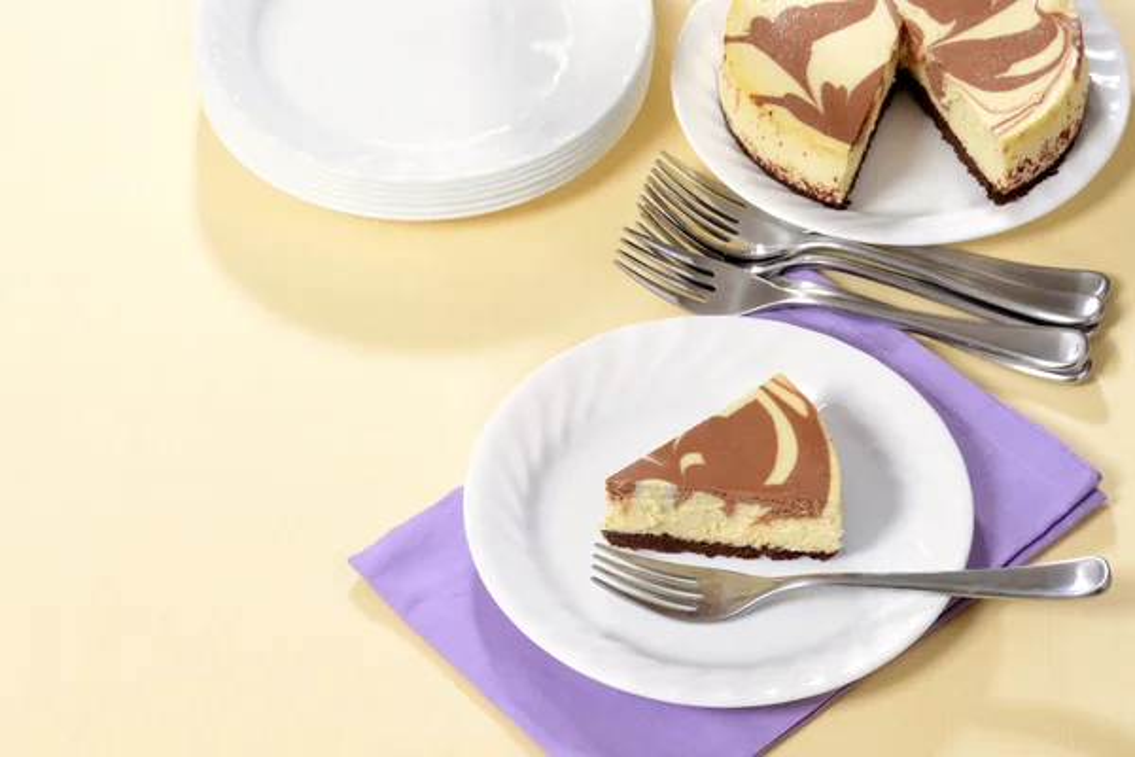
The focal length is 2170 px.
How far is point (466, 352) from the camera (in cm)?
88.0
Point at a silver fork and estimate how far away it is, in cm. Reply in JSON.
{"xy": [755, 589], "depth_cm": 77.2}
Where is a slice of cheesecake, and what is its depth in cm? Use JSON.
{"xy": [736, 485], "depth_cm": 78.5}
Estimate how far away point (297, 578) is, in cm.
81.1
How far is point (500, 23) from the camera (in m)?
0.995
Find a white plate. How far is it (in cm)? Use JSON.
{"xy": [651, 409], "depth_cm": 83.6}
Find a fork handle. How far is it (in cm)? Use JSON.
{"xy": [988, 580], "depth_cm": 74.6}
